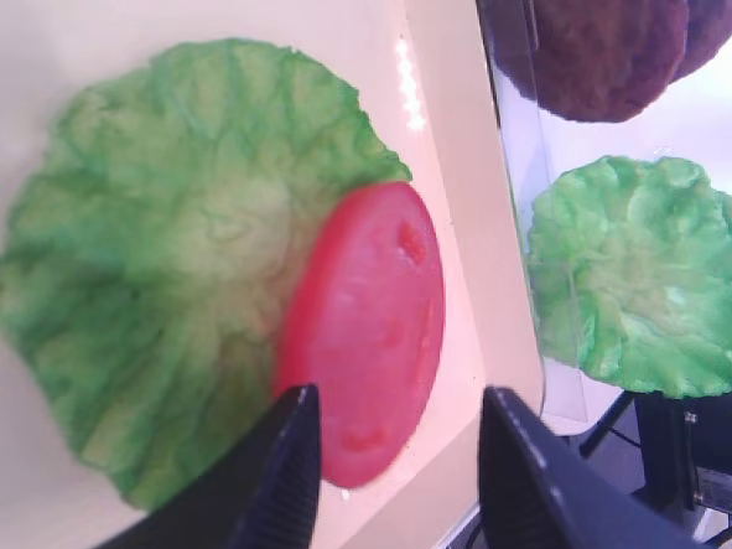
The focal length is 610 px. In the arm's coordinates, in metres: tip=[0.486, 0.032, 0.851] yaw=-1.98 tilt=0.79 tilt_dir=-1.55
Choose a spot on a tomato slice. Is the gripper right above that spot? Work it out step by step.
Tomato slice: at (366, 327)
Where the gripper would land: (307, 379)
Offset right in the picture: about 0.018 m
Offset up in the picture: about 0.010 m
Picture right, in the arm's axes = (cos(yaw), sin(yaw)) = (cos(-1.98), sin(-1.98)) = (-0.398, -0.917)
Picture up, in the arm's axes = (-sin(yaw), cos(yaw)) = (0.917, -0.398)
Move = offset right * picture right + offset up * picture up = 0.018 * (-0.398, -0.917) + 0.010 * (0.917, -0.398) = (0.002, -0.020) m
Goal = tip + move = (0.486, 0.032) + (0.002, -0.020) = (0.488, 0.012) m
Length of the move = sqrt(0.002^2 + (-0.020)^2) = 0.02010 m
Lined up (within 0.02 m)? 0.02010 >= 0.02, so no
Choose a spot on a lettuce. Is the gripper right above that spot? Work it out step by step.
Lettuce: at (162, 248)
Where the gripper would land: (307, 379)
Offset right in the picture: about -0.026 m
Offset up in the picture: about 0.031 m
Picture right, in the arm's axes = (cos(yaw), sin(yaw)) = (cos(-1.98), sin(-1.98)) = (-0.398, -0.917)
Picture up, in the arm's axes = (-sin(yaw), cos(yaw)) = (0.917, -0.398)
Move = offset right * picture right + offset up * picture up = -0.026 * (-0.398, -0.917) + 0.031 * (0.917, -0.398) = (0.039, 0.012) m
Goal = tip + move = (0.486, 0.032) + (0.039, 0.012) = (0.525, 0.044) m
Length of the move = sqrt(0.039^2 + 0.012^2) = 0.041 m
Lined up (within 0.02 m)? 0.041 >= 0.02, so no
